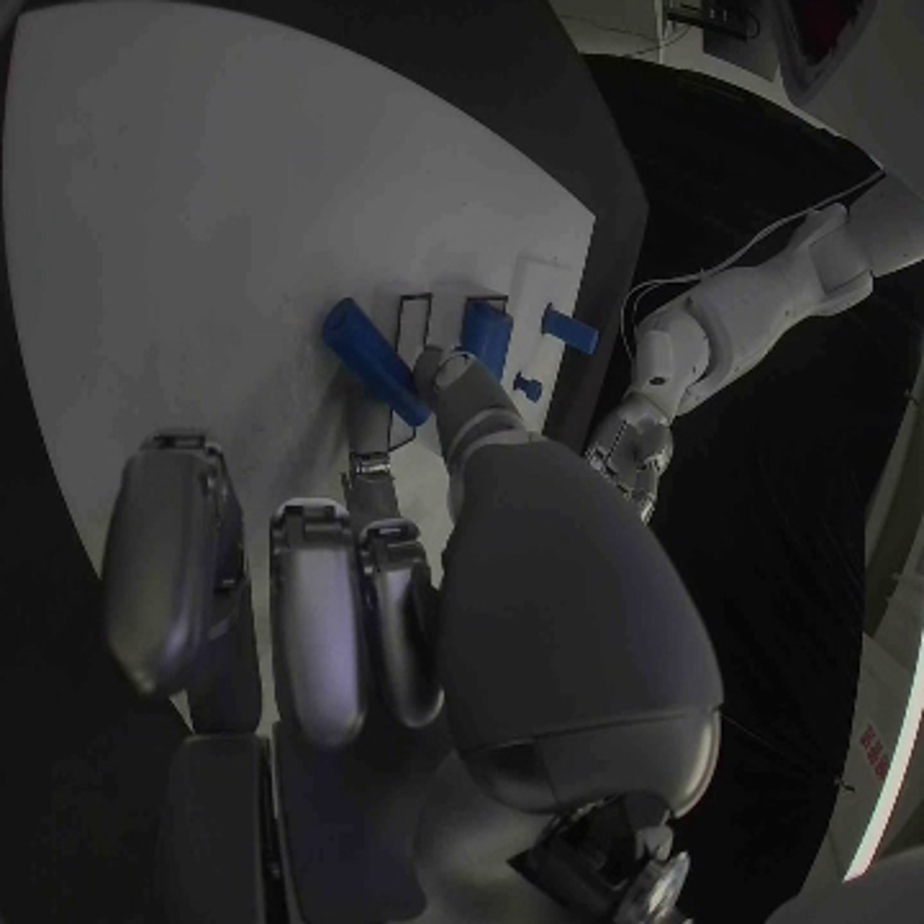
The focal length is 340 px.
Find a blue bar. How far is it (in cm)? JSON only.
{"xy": [347, 329], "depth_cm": 10.9}
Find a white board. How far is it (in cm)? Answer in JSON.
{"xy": [188, 193], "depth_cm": 6.2}
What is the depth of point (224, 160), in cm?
6.6
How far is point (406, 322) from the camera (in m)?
0.13
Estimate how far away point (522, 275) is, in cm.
20.9
